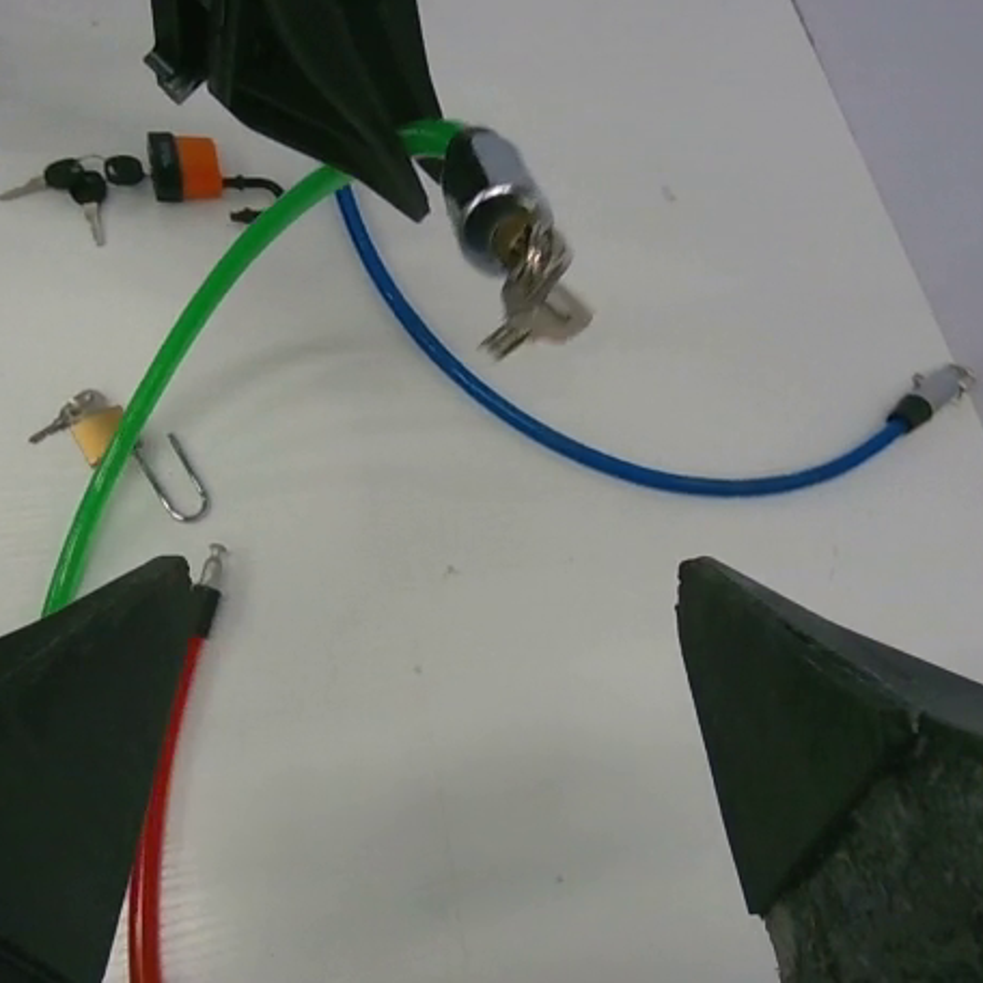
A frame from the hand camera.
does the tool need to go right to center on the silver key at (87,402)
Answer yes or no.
no
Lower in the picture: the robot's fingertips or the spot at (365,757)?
The spot at (365,757).
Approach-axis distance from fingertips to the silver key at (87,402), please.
Roughly 25.2 centimeters.
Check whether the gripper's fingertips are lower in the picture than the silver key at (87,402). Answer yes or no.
Yes.
